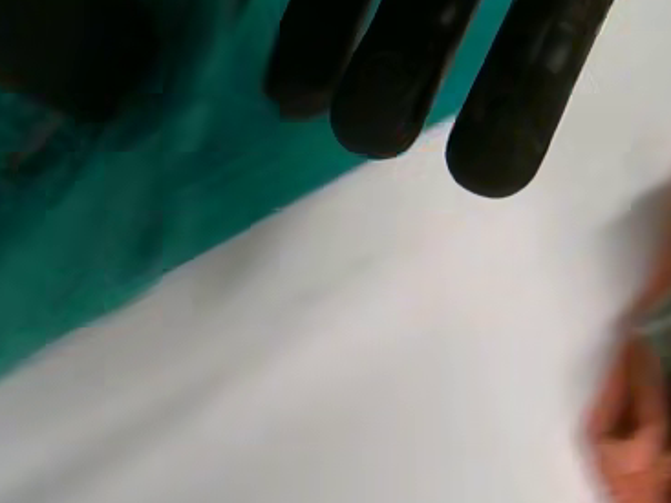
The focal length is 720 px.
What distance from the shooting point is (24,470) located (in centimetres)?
18.1

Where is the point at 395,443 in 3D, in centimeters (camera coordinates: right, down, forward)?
(2.0, 6.3, 25.1)

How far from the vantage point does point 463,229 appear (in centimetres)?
28.2

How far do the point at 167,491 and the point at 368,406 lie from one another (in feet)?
0.24

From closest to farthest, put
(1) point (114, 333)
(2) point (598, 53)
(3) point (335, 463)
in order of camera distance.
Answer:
(1) point (114, 333), (3) point (335, 463), (2) point (598, 53)

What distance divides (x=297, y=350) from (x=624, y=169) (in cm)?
20.5

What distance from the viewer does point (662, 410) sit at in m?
0.31

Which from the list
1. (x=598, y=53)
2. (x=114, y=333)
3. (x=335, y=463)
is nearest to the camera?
(x=114, y=333)

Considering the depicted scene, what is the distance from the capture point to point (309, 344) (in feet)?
0.77

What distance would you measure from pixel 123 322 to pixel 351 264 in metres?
0.08

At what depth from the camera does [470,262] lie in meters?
0.28

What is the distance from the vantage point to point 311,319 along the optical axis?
0.23 meters

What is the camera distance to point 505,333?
0.951 feet

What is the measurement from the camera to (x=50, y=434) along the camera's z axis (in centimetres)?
18.5

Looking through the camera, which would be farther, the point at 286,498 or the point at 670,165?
the point at 670,165

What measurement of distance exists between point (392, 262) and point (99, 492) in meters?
0.12

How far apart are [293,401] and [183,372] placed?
39mm

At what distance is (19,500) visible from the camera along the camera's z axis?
180 mm

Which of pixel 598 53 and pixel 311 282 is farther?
pixel 598 53

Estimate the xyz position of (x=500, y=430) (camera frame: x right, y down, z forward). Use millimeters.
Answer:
(60, 66, 281)

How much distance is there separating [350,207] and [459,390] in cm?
7.9

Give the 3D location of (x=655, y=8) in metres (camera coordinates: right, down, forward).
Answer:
(0.172, -0.131, 0.390)

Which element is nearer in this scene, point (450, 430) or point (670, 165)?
point (450, 430)
